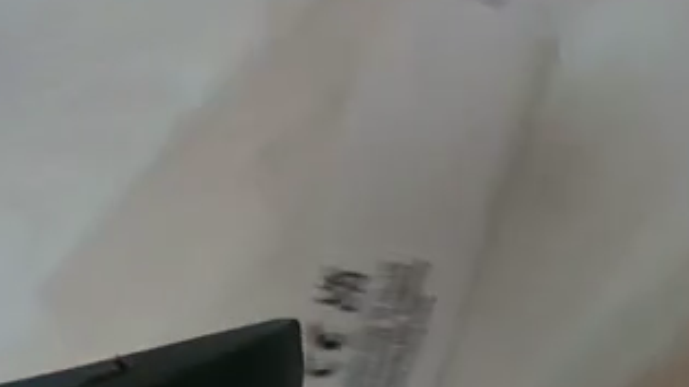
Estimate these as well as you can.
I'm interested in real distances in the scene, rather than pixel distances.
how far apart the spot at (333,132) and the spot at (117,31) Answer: 50 mm
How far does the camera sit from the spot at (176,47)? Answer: 153 mm
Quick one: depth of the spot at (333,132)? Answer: 146 mm
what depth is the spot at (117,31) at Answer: 156 mm
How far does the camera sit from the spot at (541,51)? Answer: 134 mm
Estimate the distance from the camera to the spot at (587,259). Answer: 135 mm
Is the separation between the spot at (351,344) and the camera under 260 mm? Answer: Yep
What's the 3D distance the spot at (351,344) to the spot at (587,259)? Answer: 52 mm
